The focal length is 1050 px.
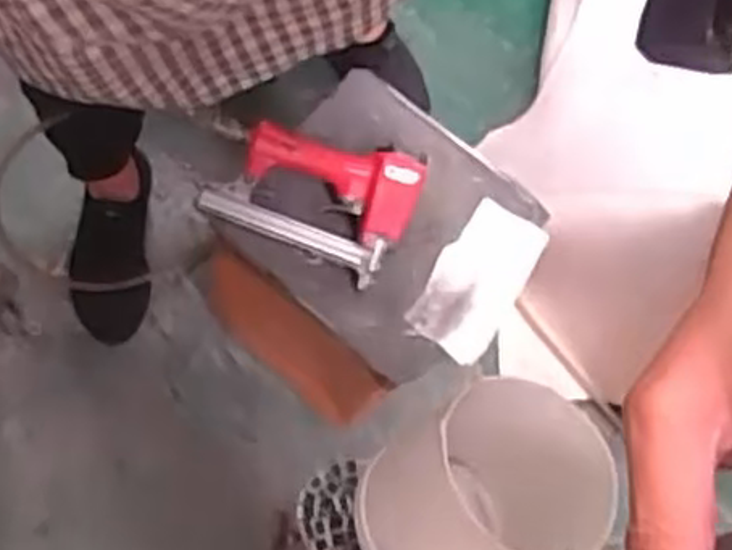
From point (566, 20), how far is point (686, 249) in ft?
1.532

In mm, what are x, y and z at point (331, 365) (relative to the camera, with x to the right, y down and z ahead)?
(-42, 98, 1193)

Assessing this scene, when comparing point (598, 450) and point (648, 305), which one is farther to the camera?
point (648, 305)

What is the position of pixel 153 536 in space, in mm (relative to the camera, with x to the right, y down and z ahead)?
(-252, 304, 1258)

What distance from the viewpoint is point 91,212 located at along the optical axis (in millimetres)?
1344

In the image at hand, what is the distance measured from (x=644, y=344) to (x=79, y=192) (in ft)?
2.325

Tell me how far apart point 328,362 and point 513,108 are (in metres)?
0.510

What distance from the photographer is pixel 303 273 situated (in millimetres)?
1021

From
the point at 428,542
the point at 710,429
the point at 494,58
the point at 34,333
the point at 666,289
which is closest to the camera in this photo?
the point at 710,429

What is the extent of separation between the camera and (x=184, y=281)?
1.355 meters

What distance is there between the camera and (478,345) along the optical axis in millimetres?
1020

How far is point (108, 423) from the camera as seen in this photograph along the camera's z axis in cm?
129.5

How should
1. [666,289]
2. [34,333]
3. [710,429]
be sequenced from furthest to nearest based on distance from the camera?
[34,333] → [666,289] → [710,429]

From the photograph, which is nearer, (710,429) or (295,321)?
(710,429)

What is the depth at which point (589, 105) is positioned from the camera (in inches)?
54.43

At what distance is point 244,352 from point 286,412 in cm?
9.1

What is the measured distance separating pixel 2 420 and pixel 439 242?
1.969 ft

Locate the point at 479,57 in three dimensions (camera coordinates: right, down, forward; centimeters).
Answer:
(16.2, -31.4, 151.8)

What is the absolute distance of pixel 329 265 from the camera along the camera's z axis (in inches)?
40.36

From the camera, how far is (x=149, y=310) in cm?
134.2

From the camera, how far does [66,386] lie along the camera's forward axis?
1.299 meters

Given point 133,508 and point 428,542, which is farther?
point 133,508

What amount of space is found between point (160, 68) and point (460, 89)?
33.28 inches
